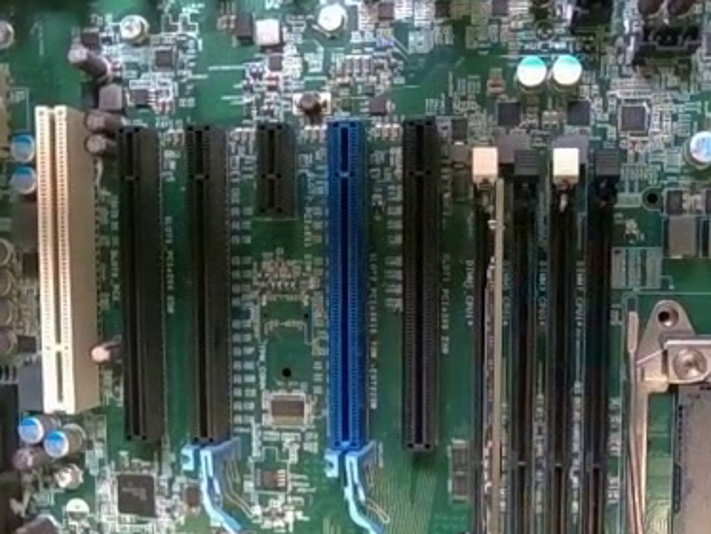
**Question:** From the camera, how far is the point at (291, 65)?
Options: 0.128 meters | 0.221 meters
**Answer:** 0.221 meters

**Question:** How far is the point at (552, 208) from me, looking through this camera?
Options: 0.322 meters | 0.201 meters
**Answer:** 0.201 meters

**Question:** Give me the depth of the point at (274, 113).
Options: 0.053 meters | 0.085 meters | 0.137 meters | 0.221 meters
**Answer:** 0.221 meters

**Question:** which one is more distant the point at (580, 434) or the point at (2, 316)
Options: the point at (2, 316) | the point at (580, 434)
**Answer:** the point at (2, 316)

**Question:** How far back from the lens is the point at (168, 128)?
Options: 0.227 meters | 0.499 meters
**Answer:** 0.227 meters

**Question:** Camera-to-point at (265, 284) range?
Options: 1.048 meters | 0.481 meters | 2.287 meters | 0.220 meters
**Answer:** 0.220 meters

